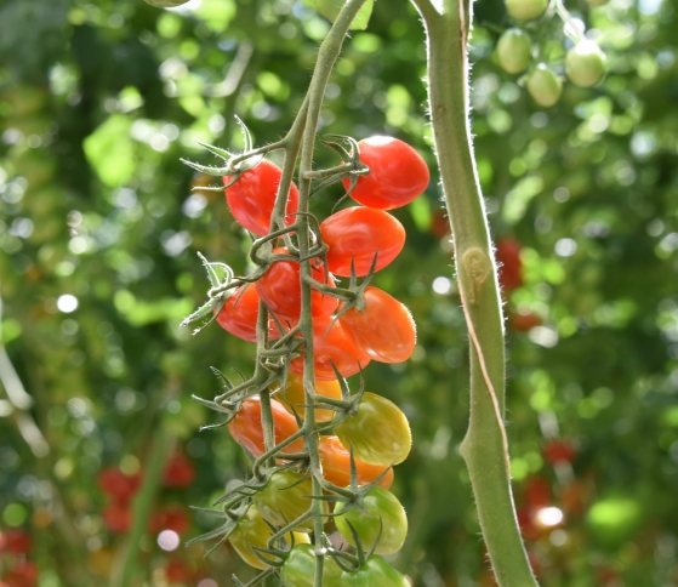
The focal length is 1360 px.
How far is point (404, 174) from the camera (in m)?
0.538
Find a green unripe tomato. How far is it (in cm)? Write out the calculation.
Position in the image: (256, 537)
Edges: (228, 537), (309, 541)
Size in the image = √((309 - 228)² + (541 - 537)²) = 81 px
True size ≈ 3.1 cm
Distance from the camera = focal length × true size / size in the image = 1360 × 3.1 / 81 = 52.0 cm
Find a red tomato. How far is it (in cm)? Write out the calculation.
Position in the image: (389, 174)
Edges: (357, 201), (415, 150)
Size in the image = √((415 - 357)² + (201 - 150)²) = 77 px
True size ≈ 3.1 cm
Distance from the camera = focal length × true size / size in the image = 1360 × 3.1 / 77 = 54.8 cm
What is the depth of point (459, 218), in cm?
51.8
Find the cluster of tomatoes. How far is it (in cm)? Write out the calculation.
Position in the image: (334, 355)
Edges: (323, 581), (363, 141)
Size in the image = √((363 - 323)² + (581 - 141)²) = 442 px
True size ≈ 17.0 cm
Distance from the camera = focal length × true size / size in the image = 1360 × 17.0 / 442 = 52.3 cm
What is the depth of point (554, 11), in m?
0.790
